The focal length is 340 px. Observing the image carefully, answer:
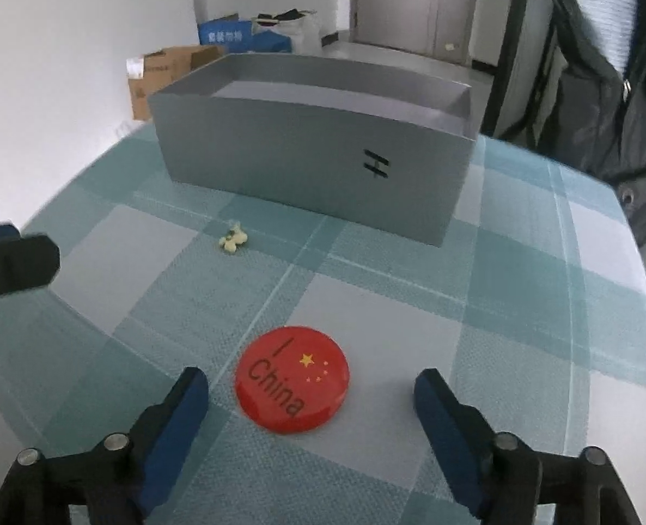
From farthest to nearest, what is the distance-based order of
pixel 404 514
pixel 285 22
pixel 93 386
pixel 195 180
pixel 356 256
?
pixel 285 22, pixel 195 180, pixel 356 256, pixel 93 386, pixel 404 514

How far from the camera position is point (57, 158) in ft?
2.35

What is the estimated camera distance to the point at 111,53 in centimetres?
72.2

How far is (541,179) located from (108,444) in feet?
0.98

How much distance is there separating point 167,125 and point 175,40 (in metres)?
1.11

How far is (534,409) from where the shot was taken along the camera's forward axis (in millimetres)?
109

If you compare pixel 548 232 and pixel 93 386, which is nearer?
pixel 93 386

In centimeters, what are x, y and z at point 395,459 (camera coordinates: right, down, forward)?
(2.6, 6.8, 10.0)

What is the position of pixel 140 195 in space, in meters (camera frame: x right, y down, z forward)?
(-0.120, -0.046, 0.197)

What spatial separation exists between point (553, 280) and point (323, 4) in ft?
7.56

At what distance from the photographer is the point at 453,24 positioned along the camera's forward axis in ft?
5.53

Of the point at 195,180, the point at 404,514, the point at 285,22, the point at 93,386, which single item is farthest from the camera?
the point at 285,22

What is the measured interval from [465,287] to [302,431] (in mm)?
100

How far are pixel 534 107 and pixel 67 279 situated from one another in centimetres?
153.7

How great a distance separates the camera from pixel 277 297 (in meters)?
0.15

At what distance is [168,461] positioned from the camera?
6.8 centimetres

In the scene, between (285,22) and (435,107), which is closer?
(435,107)

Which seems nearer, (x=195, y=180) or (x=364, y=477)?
(x=364, y=477)

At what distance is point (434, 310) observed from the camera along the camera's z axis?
143mm

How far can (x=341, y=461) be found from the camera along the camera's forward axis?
0.329ft

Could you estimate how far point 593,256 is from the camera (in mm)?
167

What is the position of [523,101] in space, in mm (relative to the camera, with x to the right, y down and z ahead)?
(762, -625, 1005)

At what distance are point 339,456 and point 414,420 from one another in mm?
31
